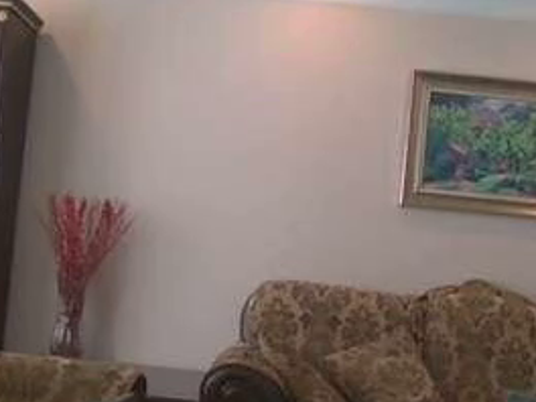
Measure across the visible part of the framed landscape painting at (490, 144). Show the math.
Real span ≈ 62.8 cm
Edge pixels: (484, 211), (496, 80)
Span in the image = √((496 − 484)² + (211 − 80)²) = 132 px
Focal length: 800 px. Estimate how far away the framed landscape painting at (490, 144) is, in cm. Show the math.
Depth = focal length × real span ÷ span in the image = 800 × 62.8 ÷ 132 = 380.6 cm
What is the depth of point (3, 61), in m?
3.44
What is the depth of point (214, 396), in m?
2.81
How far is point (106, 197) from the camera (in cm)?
378.4
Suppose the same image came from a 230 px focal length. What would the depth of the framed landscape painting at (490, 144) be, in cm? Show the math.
Depth = focal length × real span ÷ span in the image = 230 × 62.8 ÷ 132 = 109.4 cm
